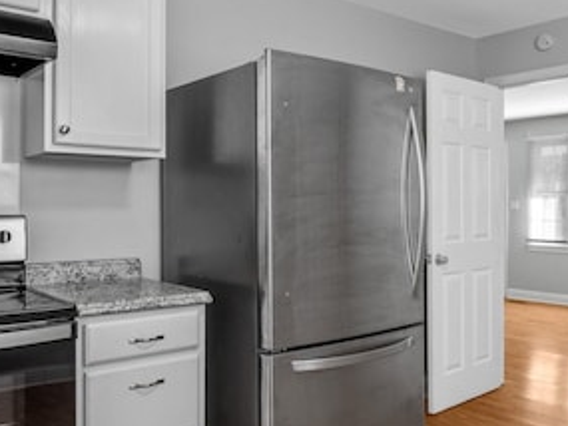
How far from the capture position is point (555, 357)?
495cm

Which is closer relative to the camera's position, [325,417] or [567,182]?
[325,417]

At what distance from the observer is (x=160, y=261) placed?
290 centimetres

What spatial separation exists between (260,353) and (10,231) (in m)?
1.05

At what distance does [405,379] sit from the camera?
2.67 meters

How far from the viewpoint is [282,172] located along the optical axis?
7.39ft

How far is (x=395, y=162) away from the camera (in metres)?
2.59

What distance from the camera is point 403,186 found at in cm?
263

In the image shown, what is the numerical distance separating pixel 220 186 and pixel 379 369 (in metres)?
0.99

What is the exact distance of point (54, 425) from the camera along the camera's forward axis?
199cm

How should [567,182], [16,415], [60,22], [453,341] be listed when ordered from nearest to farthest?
[16,415], [60,22], [453,341], [567,182]

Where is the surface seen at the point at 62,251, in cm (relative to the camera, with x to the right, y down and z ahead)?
(-91, 16, 264)

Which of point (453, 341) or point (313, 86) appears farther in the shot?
point (453, 341)

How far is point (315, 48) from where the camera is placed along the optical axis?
3.54 meters

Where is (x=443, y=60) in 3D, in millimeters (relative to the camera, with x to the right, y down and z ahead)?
(1121, -1067, 4251)

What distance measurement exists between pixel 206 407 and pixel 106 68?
1395mm

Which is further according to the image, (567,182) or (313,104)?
(567,182)

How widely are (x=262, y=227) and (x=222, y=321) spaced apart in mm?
471

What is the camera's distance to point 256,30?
3253 millimetres

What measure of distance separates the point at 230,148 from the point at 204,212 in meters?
0.33

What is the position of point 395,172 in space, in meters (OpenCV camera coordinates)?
(0.48, -0.17, 2.60)

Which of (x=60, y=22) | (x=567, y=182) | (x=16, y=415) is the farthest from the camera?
(x=567, y=182)

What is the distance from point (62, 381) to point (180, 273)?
0.85 m
